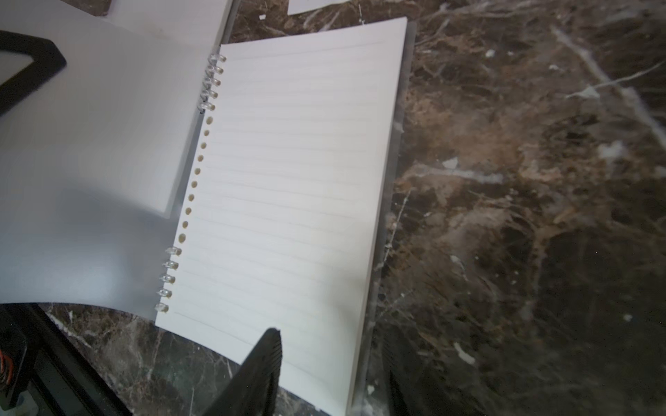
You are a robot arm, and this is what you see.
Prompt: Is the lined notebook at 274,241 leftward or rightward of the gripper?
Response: Left for the lined notebook at 274,241.

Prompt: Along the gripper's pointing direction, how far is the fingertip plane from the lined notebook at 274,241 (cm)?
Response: Approximately 6.1 cm.

